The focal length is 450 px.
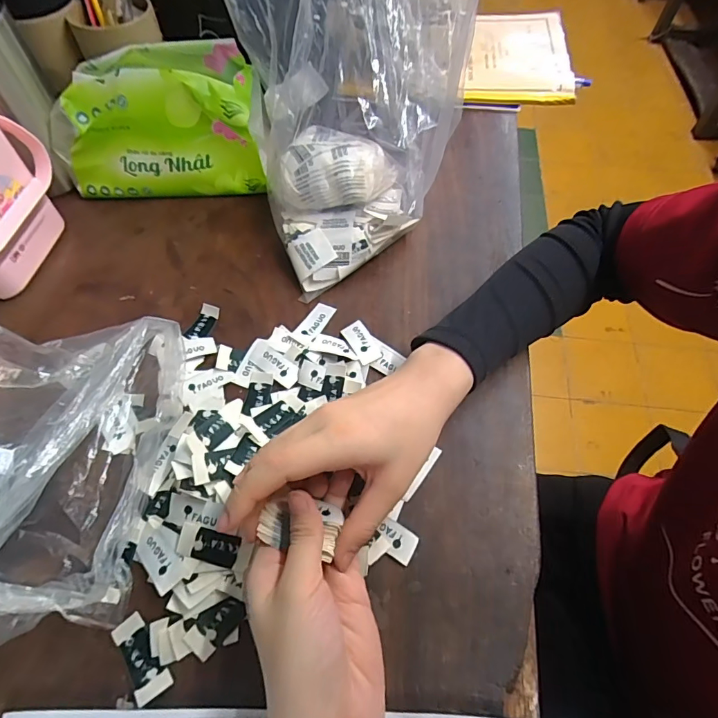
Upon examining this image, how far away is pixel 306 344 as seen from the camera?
0.379 m

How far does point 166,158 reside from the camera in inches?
16.87

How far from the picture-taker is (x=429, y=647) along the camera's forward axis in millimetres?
273

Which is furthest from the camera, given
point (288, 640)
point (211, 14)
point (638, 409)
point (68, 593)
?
point (638, 409)

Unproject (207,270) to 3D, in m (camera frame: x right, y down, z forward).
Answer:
(-0.143, -0.083, 0.421)

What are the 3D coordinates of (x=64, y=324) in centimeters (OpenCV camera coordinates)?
(-26.0, -3.0, 39.4)

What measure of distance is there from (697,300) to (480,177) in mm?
266

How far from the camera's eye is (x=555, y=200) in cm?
155.0

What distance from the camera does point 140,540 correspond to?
299 millimetres

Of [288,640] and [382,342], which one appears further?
[382,342]

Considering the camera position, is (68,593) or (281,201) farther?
(281,201)

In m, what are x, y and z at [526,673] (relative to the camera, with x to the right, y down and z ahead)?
(0.102, 0.192, 0.272)

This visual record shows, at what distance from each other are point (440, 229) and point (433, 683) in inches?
14.58

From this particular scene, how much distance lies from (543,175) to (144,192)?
4.791 feet

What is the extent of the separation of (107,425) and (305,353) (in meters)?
0.159

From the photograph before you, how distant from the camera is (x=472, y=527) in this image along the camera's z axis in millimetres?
308

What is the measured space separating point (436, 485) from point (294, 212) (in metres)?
0.280

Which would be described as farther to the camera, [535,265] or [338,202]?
[338,202]

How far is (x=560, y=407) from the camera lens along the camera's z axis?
1.126 meters

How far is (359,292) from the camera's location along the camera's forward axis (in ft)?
1.341

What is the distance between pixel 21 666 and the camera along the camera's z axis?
0.883ft

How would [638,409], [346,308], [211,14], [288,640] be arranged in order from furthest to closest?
[638,409] → [211,14] → [346,308] → [288,640]

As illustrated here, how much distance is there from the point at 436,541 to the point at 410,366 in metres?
0.120
